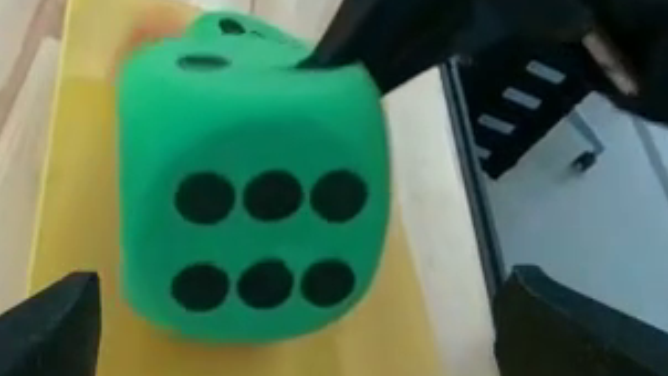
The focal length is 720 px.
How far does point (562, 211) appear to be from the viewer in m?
2.328

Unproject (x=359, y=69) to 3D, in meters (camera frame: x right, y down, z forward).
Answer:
(0.007, -0.036, 0.223)

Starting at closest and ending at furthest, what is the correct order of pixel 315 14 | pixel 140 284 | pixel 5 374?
1. pixel 5 374
2. pixel 140 284
3. pixel 315 14

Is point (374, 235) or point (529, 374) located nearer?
point (529, 374)

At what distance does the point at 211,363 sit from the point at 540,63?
58.0 centimetres

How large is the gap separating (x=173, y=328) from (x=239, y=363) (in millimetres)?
154

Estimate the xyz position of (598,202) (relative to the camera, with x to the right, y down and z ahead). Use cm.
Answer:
(84.2, 4.5, 247.0)

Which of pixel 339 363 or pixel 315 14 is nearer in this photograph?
pixel 339 363

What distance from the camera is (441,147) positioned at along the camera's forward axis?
0.576 meters

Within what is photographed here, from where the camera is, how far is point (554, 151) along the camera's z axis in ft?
8.377

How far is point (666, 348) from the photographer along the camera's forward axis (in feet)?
0.275

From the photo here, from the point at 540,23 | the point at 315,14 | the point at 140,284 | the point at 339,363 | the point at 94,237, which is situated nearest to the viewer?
the point at 140,284

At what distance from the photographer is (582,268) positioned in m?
2.183

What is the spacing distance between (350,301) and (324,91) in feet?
0.220

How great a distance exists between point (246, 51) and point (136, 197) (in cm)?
6.6

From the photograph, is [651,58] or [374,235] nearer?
[374,235]

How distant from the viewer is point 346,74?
0.217 m

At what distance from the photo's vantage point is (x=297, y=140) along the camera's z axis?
0.198 meters

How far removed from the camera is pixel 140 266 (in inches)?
7.86

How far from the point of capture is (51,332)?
0.080 metres

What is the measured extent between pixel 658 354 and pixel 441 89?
1.857 ft

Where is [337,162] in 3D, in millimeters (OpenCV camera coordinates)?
(0, -7, 204)

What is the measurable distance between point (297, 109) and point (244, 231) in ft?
0.124
